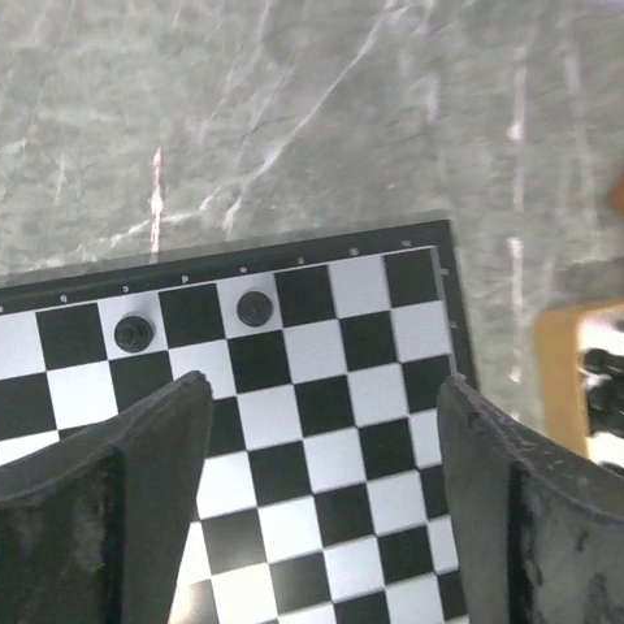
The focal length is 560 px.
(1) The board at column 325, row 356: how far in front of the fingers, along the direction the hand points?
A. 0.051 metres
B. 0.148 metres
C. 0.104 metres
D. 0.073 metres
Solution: C
